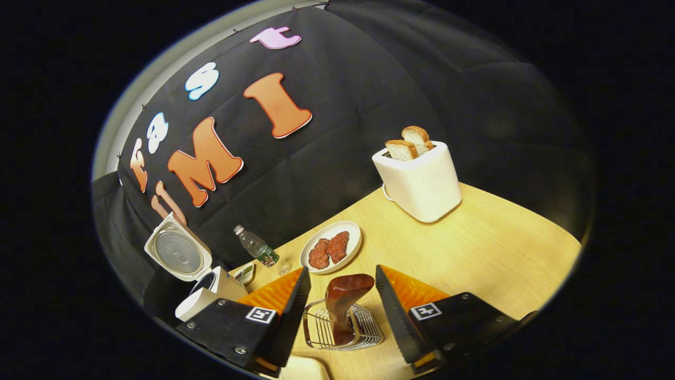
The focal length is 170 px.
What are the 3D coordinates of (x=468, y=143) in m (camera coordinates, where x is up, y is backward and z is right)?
(0.230, -0.502, 0.515)

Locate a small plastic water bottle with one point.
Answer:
(255, 248)

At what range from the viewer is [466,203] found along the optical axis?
0.979 ft

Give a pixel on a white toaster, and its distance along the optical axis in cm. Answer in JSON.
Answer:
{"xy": [421, 181], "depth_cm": 27.8}

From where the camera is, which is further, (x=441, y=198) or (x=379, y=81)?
(x=379, y=81)

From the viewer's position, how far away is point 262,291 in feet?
0.310

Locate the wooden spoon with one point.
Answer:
(345, 297)

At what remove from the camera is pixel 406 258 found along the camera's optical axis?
28.7 centimetres

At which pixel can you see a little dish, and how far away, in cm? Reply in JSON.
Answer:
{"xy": [245, 271], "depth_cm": 59.6}

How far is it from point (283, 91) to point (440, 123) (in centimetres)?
65.1

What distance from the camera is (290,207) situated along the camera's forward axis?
0.650 metres

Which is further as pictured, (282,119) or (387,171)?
(282,119)

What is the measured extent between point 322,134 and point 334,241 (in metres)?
0.410

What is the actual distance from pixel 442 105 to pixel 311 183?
25.03 inches

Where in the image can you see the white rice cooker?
(205, 292)

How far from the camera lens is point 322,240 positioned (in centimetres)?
49.1

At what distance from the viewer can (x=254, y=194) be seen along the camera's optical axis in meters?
0.609

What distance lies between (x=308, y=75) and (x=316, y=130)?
0.264 meters

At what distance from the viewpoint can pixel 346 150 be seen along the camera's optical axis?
600 mm

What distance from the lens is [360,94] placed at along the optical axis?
52.6 centimetres

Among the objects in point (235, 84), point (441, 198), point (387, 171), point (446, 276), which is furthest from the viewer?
point (235, 84)

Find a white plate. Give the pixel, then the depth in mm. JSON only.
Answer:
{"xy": [355, 233], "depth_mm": 441}

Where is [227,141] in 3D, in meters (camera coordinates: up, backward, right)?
(0.230, -0.514, -0.432)
